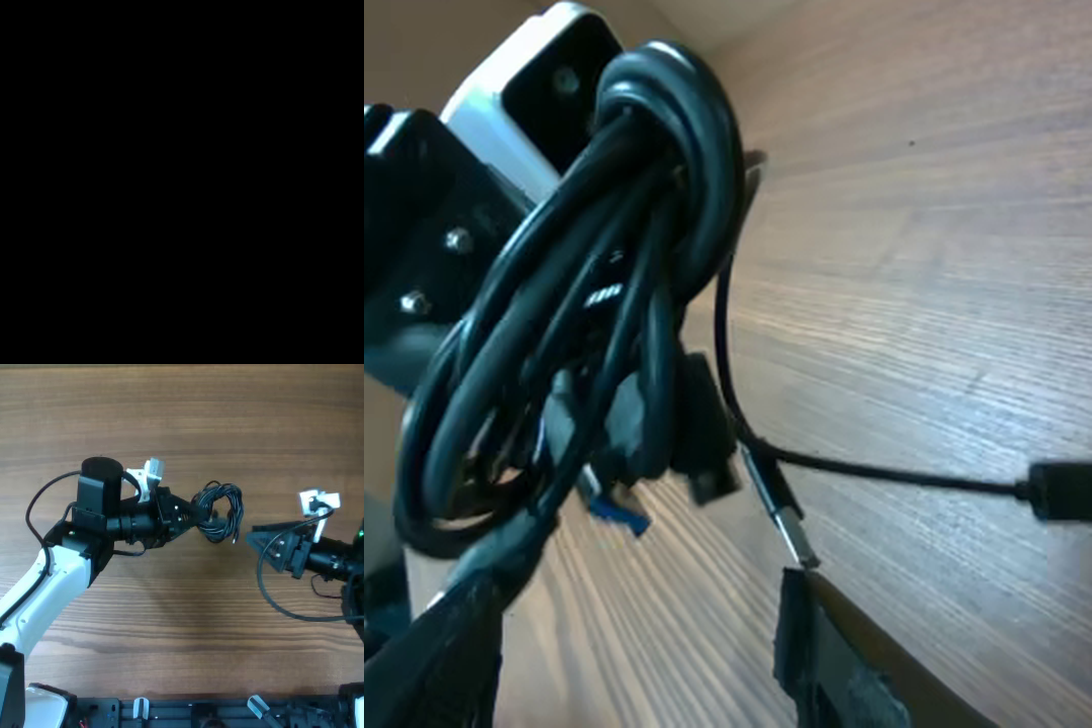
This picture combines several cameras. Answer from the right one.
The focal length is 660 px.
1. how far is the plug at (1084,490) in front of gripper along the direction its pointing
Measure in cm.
Estimated 12.3 centimeters.
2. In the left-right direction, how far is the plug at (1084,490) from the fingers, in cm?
About 15.5 centimeters right.
